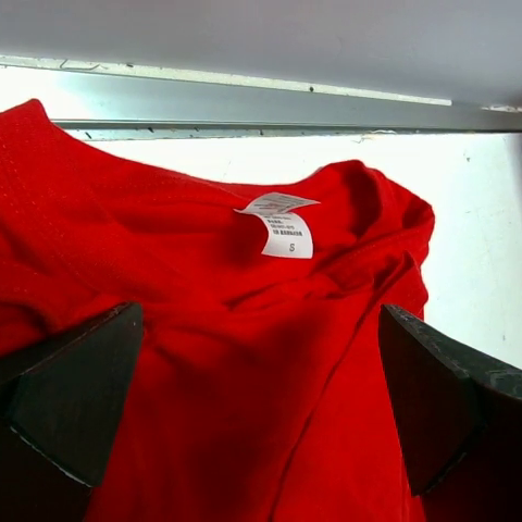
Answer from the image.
[request] How long is a straight line from the fingertips to the red t-shirt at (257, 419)?
[reply] About 5.0 cm
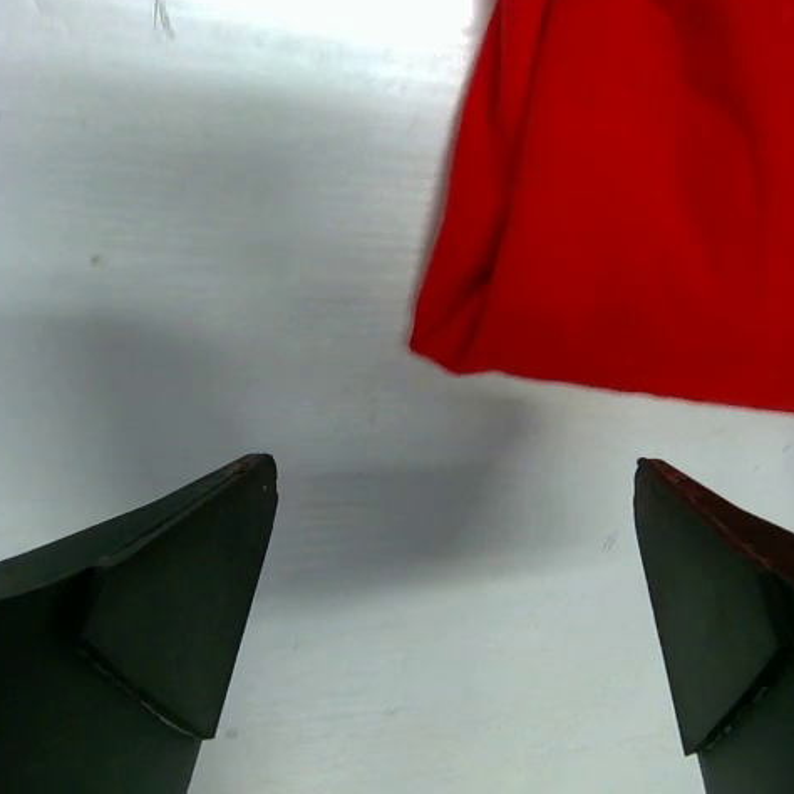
[request] How long is a straight line from the fingertips to the cloth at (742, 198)?
[reply] About 10.6 cm
